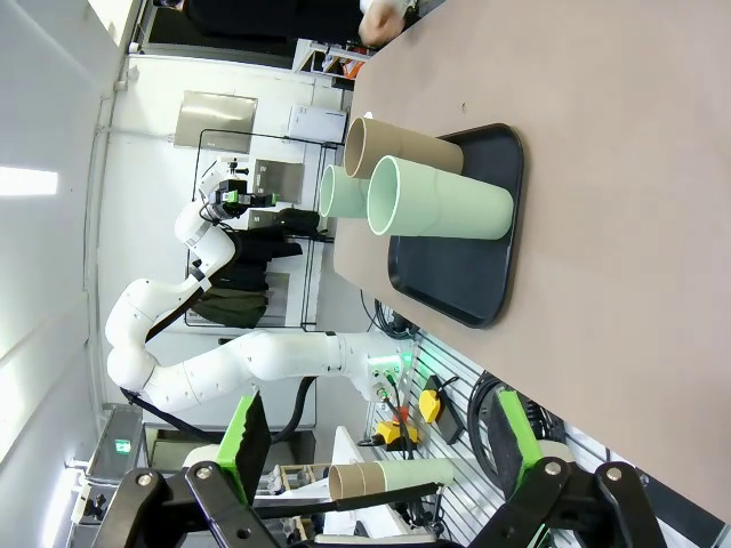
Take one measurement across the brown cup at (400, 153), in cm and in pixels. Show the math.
Actual span ≈ 17.0 cm
Opposite edges: (346, 146), (463, 162)
Apparent span = √((463 - 346)² + (162 - 146)²) = 118 px
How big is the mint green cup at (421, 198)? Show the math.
Actual span ≈ 17.2 cm
Opposite edges: (368, 194), (513, 206)
Apparent span = √((513 - 368)² + (206 - 194)²) = 145 px
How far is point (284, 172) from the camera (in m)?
4.099
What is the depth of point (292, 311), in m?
4.360
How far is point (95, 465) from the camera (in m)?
2.982
